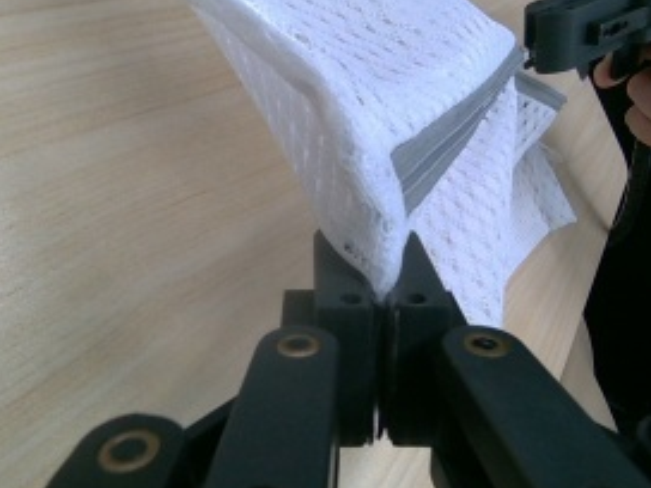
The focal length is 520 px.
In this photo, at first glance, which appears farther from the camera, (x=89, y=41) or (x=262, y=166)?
(x=262, y=166)

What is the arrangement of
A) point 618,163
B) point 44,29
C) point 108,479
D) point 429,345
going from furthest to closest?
1. point 618,163
2. point 44,29
3. point 429,345
4. point 108,479

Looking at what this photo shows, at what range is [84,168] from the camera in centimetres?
11.9

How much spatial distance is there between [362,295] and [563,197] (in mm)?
310

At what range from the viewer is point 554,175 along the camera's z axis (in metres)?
0.345

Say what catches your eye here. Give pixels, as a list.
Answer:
- white mesh [391,285]

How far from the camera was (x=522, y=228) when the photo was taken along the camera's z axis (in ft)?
0.958

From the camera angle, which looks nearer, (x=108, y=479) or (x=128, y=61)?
(x=108, y=479)

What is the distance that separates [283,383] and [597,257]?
378 mm

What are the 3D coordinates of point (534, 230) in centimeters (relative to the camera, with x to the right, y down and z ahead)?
(12.1, -0.8, 30.4)

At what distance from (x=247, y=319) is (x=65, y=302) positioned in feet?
0.160

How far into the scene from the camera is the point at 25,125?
112 millimetres

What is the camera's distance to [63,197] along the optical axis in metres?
0.115

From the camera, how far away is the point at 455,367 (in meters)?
0.067

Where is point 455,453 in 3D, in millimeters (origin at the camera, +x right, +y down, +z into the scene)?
(18, 28, 71)

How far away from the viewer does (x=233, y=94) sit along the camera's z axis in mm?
159

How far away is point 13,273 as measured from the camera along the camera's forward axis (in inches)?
4.09

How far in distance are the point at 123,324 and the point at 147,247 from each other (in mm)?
20
